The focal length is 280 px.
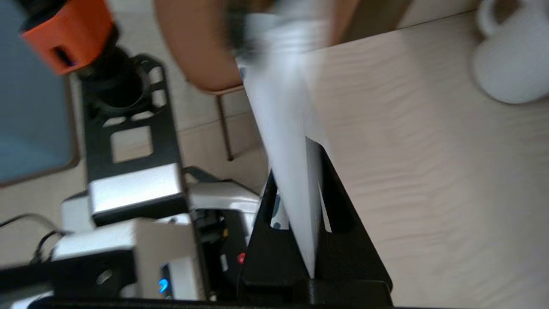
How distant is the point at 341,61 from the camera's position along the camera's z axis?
33.9 centimetres

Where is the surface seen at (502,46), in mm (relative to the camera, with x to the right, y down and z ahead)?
(249, -118, 300)

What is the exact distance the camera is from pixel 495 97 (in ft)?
1.08

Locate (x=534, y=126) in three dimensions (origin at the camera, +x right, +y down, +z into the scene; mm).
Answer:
(301, -32, 318)

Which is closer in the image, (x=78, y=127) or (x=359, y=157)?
(x=359, y=157)

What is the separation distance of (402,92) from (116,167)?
0.44 m

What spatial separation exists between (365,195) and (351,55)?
0.17 m

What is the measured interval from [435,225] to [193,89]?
1179mm

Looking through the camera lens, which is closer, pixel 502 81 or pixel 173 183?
pixel 502 81

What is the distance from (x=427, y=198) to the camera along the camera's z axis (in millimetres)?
289

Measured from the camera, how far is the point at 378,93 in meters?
0.33

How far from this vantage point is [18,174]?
1.03 metres

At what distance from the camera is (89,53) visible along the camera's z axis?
33.3 centimetres

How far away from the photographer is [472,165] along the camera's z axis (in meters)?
0.30

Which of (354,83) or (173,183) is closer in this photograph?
(354,83)

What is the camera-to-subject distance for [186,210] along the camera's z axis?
454mm

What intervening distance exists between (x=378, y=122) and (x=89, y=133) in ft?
1.52

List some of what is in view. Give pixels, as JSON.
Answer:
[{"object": "white sheet", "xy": [283, 111]}]
